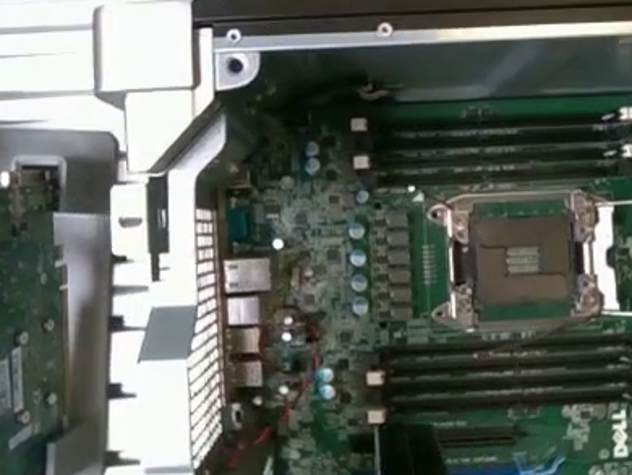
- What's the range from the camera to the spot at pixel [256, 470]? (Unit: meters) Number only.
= 0.309
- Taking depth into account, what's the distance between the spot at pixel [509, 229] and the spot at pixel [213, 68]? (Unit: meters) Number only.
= 0.205
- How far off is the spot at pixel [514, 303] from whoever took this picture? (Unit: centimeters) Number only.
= 35.1
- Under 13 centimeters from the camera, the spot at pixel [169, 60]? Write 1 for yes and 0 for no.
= 0
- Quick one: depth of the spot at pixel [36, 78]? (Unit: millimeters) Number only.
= 389
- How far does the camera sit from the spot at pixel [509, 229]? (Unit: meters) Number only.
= 0.349
